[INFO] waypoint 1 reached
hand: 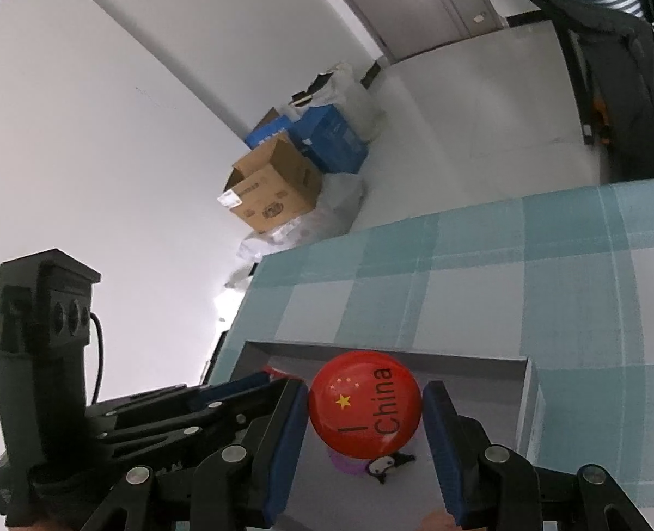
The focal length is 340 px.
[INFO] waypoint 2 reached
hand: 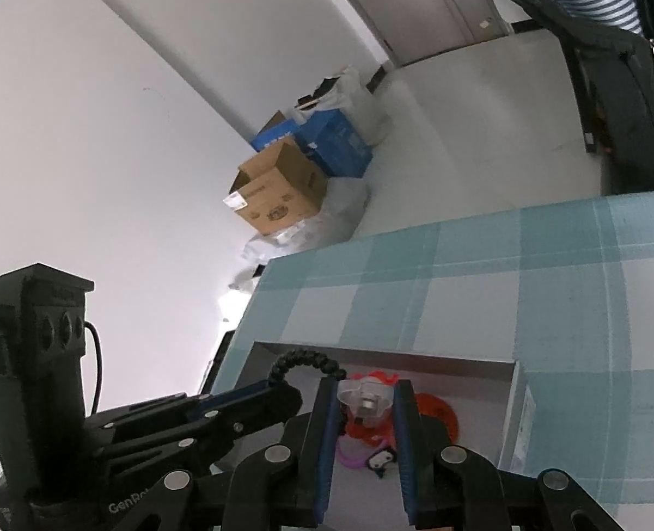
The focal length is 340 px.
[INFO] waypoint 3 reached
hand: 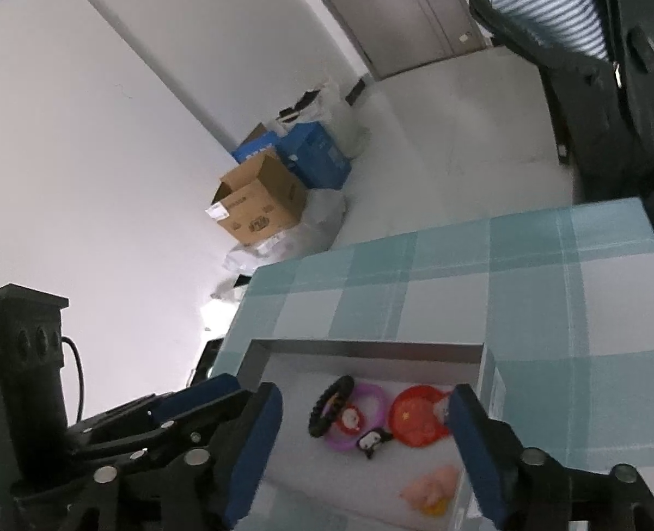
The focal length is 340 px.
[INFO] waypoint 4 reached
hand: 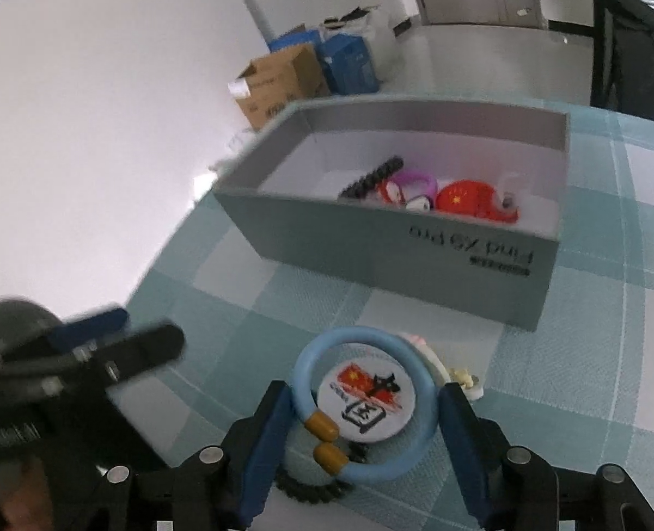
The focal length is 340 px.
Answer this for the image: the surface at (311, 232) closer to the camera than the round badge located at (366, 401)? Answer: No.
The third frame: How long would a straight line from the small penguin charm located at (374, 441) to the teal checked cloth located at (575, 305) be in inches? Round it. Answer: 6 in.
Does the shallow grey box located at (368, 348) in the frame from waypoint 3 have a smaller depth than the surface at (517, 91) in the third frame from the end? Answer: Yes.
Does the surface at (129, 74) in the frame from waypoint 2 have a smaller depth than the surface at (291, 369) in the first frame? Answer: No.
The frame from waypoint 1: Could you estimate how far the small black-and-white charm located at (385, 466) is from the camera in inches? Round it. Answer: 6 in.
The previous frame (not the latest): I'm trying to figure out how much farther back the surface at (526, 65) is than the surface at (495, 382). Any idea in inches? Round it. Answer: 44 in.
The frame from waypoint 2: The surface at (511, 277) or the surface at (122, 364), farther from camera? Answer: The surface at (122, 364).
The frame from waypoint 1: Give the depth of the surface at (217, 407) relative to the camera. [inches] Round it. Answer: 5 in.
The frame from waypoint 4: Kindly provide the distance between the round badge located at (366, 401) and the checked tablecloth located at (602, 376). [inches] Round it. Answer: 4 in.
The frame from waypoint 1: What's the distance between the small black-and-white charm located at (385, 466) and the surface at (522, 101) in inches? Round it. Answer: 50 in.
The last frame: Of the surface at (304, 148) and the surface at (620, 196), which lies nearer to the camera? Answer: The surface at (620, 196).
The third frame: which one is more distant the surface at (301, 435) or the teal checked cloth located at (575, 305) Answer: The surface at (301, 435).
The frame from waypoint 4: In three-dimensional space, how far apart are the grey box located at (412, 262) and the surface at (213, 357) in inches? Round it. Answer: 5 in.
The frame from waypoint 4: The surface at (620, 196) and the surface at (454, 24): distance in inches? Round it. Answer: 93 in.
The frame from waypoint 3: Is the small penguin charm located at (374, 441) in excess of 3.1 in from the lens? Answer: Yes.
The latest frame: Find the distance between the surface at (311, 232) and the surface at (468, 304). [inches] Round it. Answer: 3 in.
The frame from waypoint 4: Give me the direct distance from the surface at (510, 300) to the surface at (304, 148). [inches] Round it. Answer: 7 in.
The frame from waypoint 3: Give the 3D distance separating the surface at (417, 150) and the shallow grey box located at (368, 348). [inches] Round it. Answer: 47 in.
